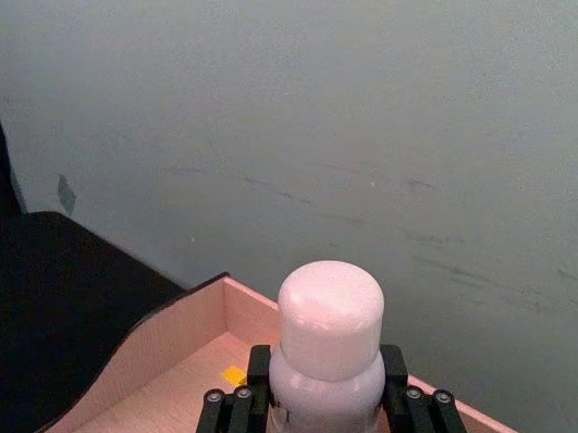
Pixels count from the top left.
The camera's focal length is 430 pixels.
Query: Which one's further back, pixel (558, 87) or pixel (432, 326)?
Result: Pixel (432, 326).
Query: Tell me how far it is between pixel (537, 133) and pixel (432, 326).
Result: Roughly 17.0 centimeters.
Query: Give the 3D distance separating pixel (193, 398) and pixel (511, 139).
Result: Roughly 27.4 centimeters.
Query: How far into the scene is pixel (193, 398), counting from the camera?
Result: Roughly 30.3 centimeters.
